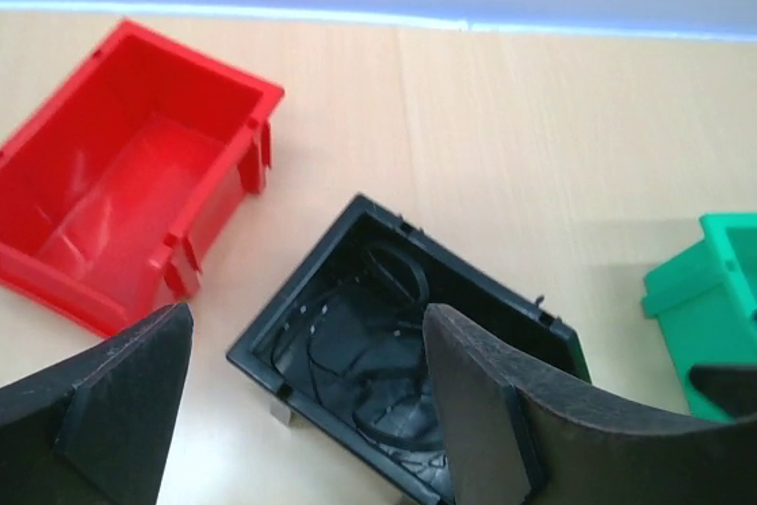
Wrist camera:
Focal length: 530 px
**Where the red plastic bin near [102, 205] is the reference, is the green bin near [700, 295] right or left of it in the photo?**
right

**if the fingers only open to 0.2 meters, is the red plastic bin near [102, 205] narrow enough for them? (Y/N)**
Y

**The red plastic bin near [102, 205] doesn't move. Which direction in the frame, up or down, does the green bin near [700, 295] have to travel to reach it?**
up

